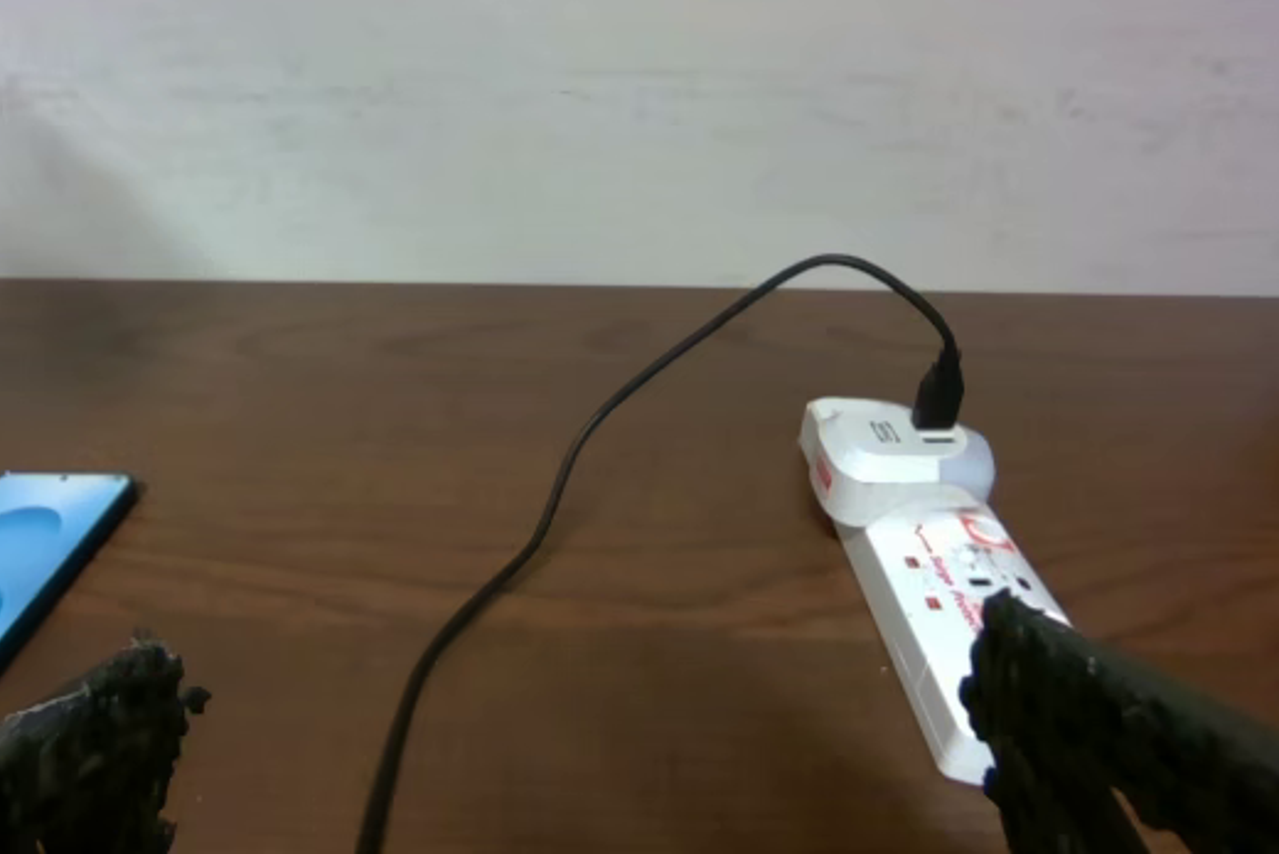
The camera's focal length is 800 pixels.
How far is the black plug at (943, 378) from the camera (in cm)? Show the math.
Physical size ~ 3.6 cm
Endpoints: (931, 428), (952, 344)
Size in pixels = sqrt((952 - 931)**2 + (428 - 344)**2) = 87 px
Depth = focal length * physical size / size in pixels = 800 * 3.6 / 87 = 33.1 cm
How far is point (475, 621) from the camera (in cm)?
32.3
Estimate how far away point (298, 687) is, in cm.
29.4
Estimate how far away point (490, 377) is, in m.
0.492
